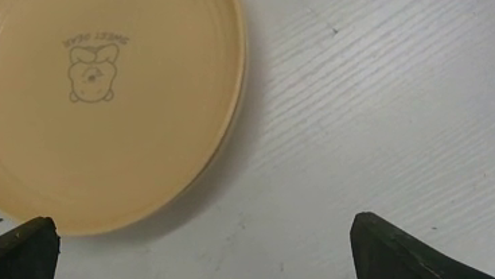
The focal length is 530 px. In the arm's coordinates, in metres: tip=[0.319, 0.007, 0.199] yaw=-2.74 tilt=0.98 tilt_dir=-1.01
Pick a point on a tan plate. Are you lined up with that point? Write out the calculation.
Tan plate: at (92, 66)
Spot straight below the gripper: (280, 215)
Offset right in the picture ≈ -0.109 m
Offset up in the picture ≈ 0.090 m
Picture right, in the arm's axes = (cos(yaw), sin(yaw)) = (cos(-2.74), sin(-2.74)) = (-0.920, -0.391)
Picture up, in the arm's axes = (-sin(yaw), cos(yaw)) = (0.391, -0.920)
Move = offset right * picture right + offset up * picture up = -0.109 * (-0.920, -0.391) + 0.090 * (0.391, -0.920) = (0.135, -0.040) m
Target = tip + move = (0.319, 0.007) + (0.135, -0.040) = (0.454, -0.033) m
Length of the move = sqrt(0.135^2 + (-0.040)^2) = 0.141 m
Lined up (within 0.02 m)? 0.141 >= 0.02, so no
